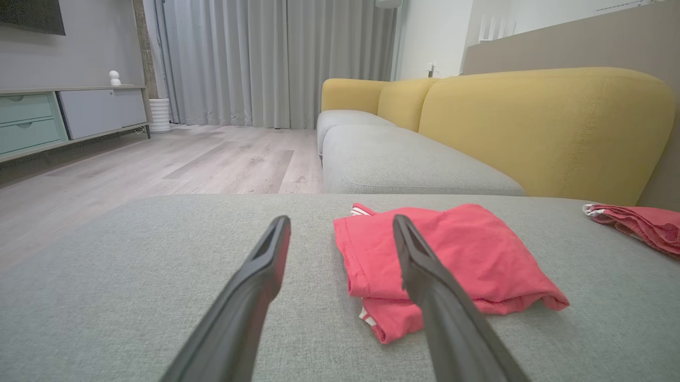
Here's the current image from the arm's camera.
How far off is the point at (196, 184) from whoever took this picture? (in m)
1.48 metres.
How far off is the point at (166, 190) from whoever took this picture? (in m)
1.37 metres.
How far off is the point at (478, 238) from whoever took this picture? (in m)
0.26 metres.
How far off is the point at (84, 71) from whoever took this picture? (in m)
2.05 metres.
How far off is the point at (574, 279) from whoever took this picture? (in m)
0.27 metres.
